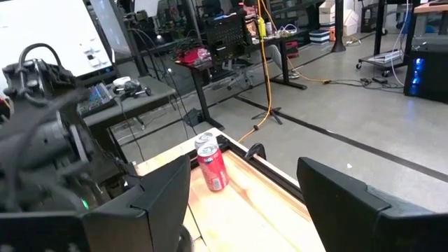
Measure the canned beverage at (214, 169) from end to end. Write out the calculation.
Real size ≈ 13.2 cm
Edge pixels: (205, 144), (221, 189)
Apparent size = √((221 − 205)² + (189 − 144)²) = 48 px
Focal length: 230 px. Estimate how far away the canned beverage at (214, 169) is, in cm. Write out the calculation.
Distance = focal length × real size / apparent size = 230 × 13.2 / 48 = 63.2 cm
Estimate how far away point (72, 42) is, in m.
2.68
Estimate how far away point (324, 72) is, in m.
3.65
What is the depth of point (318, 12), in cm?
522.3
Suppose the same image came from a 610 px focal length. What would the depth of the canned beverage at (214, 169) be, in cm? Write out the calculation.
Distance = focal length × real size / apparent size = 610 × 13.2 / 48 = 167.8 cm
